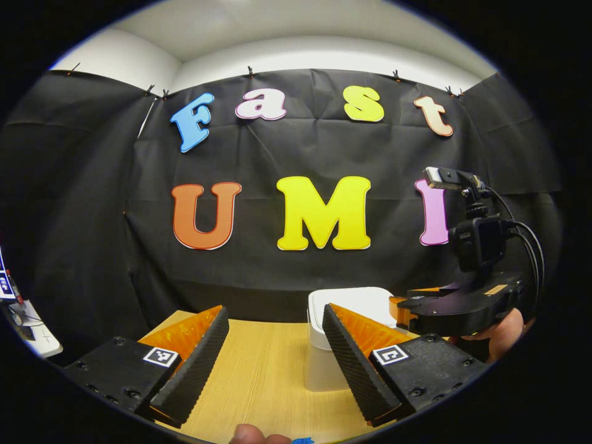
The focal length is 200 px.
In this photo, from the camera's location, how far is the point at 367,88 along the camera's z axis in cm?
65.8

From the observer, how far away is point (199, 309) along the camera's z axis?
641 mm

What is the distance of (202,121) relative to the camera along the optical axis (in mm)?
687

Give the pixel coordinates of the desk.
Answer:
(262, 376)

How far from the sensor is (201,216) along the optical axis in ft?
2.158

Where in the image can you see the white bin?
(349,302)

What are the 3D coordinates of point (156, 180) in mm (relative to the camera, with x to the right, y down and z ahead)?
(-588, -205, 670)

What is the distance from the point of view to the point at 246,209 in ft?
2.130

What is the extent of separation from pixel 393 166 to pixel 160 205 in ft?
3.091

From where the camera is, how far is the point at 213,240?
0.652 meters

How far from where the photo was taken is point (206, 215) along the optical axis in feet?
2.158

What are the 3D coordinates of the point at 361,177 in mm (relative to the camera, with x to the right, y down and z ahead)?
(230, -175, 653)

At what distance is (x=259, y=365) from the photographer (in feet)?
1.275

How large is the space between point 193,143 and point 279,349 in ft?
3.010

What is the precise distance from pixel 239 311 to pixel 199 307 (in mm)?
170

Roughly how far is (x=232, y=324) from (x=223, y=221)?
1.397 feet
